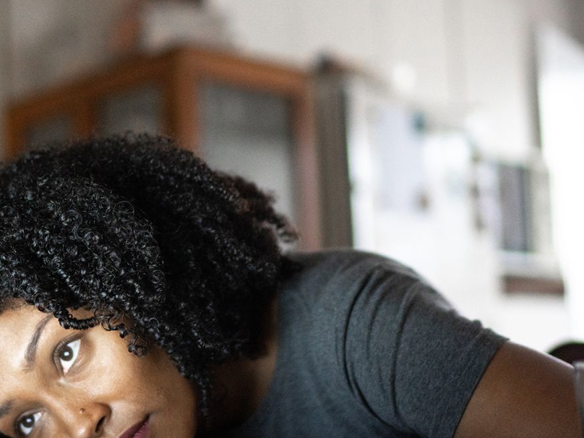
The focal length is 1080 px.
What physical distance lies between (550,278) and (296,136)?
62.6 inches

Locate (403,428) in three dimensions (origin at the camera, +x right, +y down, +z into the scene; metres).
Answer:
(0.11, 0.21, 1.07)

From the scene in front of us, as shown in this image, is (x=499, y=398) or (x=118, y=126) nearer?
(x=499, y=398)

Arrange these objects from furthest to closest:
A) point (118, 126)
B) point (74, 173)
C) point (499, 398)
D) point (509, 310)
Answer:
point (509, 310), point (118, 126), point (74, 173), point (499, 398)

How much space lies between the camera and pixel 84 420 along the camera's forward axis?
980 mm

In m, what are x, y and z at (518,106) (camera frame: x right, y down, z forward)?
(0.93, -0.46, 4.61)

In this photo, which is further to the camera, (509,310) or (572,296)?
(572,296)

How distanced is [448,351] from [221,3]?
2.35m

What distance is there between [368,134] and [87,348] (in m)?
2.28

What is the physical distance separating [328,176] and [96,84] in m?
0.75

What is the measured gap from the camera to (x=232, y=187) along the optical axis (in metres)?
1.24

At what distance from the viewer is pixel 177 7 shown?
2930 mm

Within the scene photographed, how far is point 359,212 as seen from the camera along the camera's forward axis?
3.14m

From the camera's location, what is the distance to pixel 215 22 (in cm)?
288

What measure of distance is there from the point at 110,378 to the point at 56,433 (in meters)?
0.08

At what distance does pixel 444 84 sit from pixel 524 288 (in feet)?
2.67

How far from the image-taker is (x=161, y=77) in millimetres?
2773

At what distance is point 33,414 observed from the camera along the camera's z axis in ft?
3.38

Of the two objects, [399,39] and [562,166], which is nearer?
[399,39]

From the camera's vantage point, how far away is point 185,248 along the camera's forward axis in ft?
3.70

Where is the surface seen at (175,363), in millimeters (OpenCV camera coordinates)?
(-116, 145, 1066)

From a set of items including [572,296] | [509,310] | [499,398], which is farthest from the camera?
[572,296]

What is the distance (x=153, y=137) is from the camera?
1.29 metres
